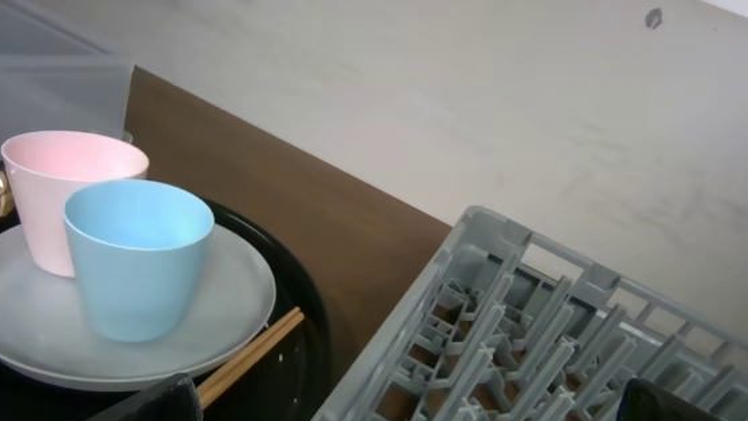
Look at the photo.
Along the gripper's pointing direction, the pale grey round plate at pixel <38, 334> lies ahead of the fingertips by 140 millimeters.
The side-to-side move that centers the gripper on the round black tray at pixel <257, 418> is 92 millimeters left.
In gripper coordinates, the vertical delta from the gripper's pointing axis to the round black tray at pixel <257, 418> is 144 millimeters down.
